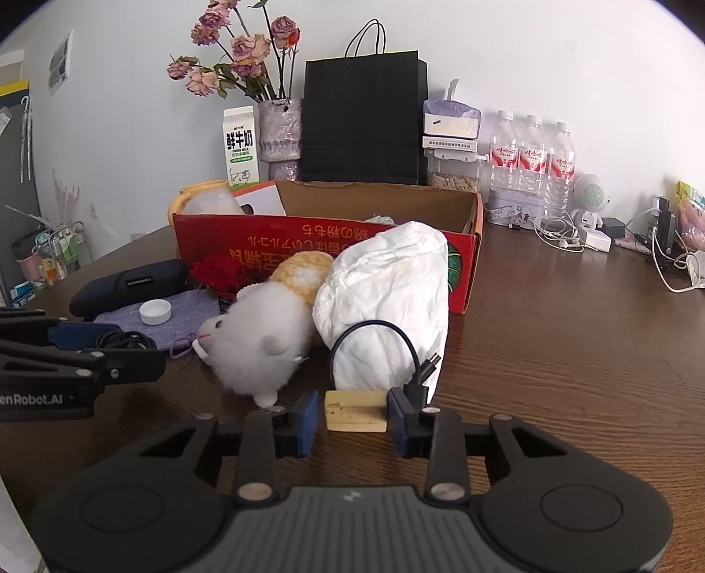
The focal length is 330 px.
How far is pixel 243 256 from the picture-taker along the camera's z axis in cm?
31.6

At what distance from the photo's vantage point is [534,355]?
0.719 ft

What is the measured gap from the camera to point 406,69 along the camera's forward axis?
18.59 inches

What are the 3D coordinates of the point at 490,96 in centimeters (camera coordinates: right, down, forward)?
(28.6, -46.2, 52.6)

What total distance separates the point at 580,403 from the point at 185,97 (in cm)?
118.4

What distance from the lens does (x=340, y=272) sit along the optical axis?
0.187 m

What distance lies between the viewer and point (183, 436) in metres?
0.076

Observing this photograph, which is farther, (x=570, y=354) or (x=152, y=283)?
(x=152, y=283)

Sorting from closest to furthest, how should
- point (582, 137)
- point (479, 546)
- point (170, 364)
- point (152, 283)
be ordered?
point (479, 546) → point (170, 364) → point (152, 283) → point (582, 137)

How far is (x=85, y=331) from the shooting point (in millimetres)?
179

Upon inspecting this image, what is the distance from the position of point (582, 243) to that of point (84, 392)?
0.648 meters

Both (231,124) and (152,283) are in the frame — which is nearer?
(152,283)

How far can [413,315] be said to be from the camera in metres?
0.186

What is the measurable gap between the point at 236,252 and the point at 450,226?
29.5cm

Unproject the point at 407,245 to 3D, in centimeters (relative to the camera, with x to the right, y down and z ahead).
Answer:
(3.2, -4.3, 18.9)

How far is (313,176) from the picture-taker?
662mm

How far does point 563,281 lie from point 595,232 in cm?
26.0

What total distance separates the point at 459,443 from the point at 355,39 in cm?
81.7

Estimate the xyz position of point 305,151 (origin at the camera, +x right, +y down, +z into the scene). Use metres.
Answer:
(-0.104, -0.361, 0.640)

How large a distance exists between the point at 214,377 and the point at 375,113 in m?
0.569

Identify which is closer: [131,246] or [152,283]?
[152,283]

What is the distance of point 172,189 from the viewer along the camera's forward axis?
0.965 m

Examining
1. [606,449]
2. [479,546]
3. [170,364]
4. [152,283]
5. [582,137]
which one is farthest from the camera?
[582,137]
